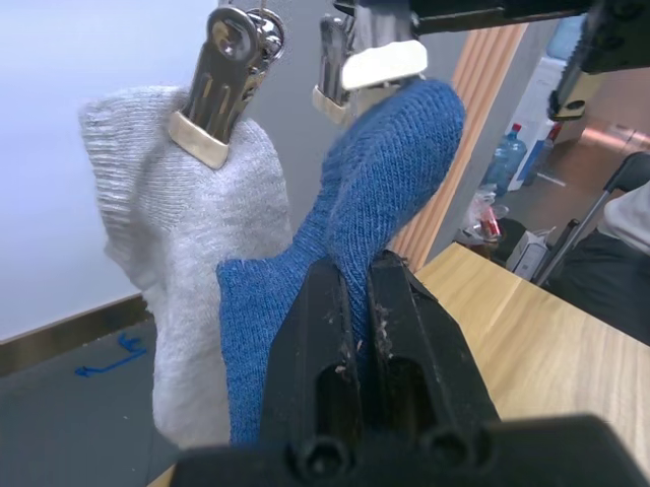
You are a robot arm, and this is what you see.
Input: what is distance of pixel (476, 297) to the camera
Output: 0.455 m
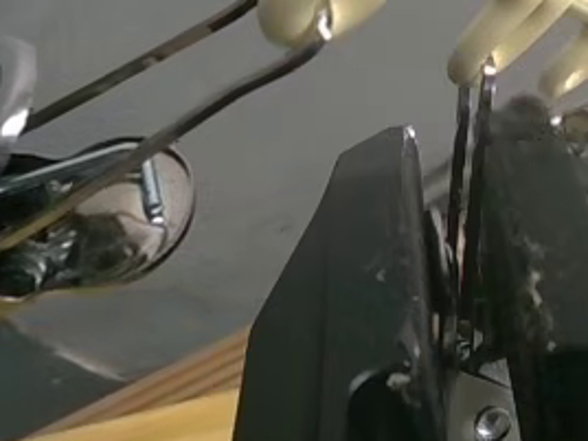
Input: what is distance of pixel (510, 328) to the camera
Output: 0.068 m
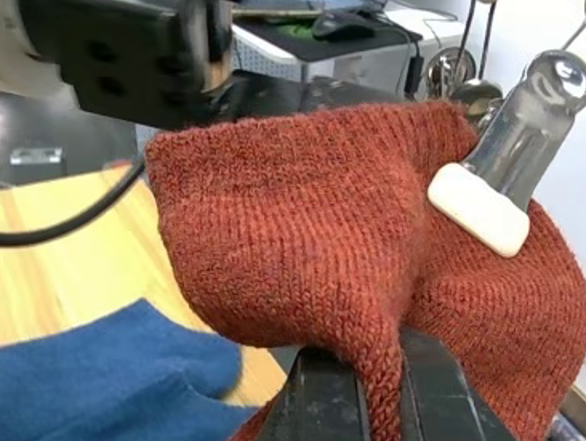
Input: what is distance of pixel (481, 265) to the camera
Output: 0.111 m
